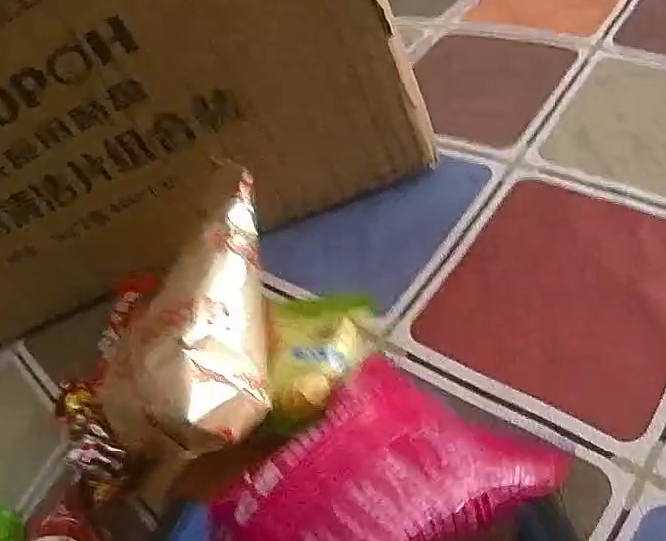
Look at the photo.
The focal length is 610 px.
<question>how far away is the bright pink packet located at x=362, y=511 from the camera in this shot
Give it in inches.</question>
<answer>The camera sees the bright pink packet located at x=362, y=511 at a depth of 4.0 inches.</answer>
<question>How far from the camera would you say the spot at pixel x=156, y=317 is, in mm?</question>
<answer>The spot at pixel x=156, y=317 lies at roughly 139 millimeters from the camera.</answer>
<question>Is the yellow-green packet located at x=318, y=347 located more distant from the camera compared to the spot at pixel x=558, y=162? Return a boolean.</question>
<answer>False</answer>
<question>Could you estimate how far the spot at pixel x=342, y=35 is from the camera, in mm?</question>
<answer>From where the picture was taken, the spot at pixel x=342, y=35 is about 155 millimeters away.</answer>
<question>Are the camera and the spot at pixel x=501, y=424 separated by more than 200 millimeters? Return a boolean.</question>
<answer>False</answer>
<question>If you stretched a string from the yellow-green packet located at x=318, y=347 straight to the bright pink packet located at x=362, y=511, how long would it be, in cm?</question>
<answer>The segment joining the yellow-green packet located at x=318, y=347 and the bright pink packet located at x=362, y=511 has a length of 5.1 centimeters.</answer>
